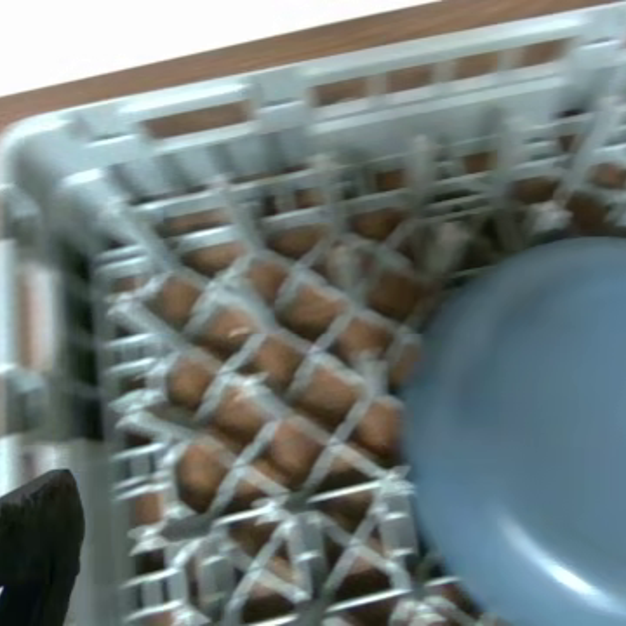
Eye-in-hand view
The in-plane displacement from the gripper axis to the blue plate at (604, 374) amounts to 95 mm right and 54 mm down.
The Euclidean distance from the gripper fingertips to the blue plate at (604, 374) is 176 mm.
